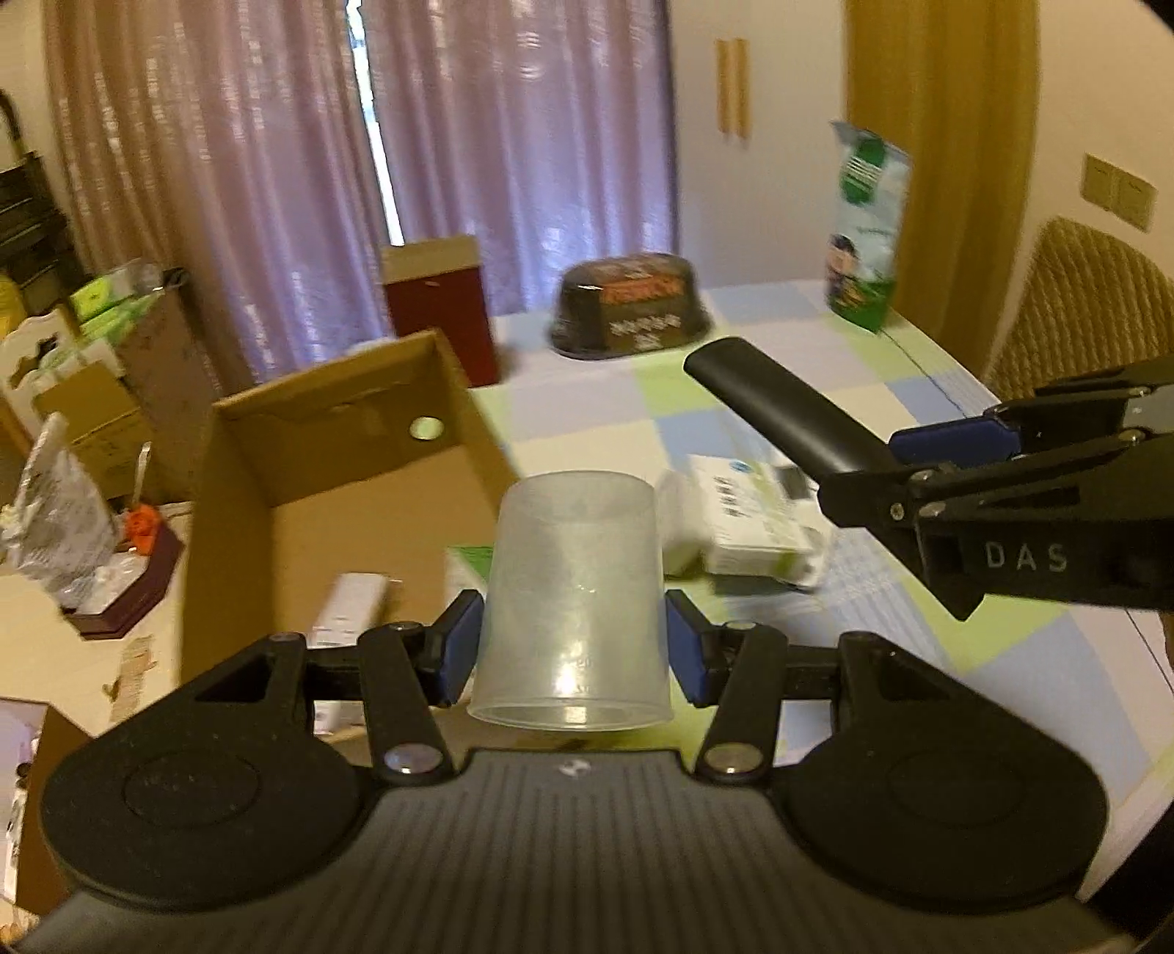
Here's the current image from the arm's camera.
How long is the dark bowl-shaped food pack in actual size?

Somewhere around 6.9 inches.

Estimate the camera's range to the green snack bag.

It's 21.2 inches away.

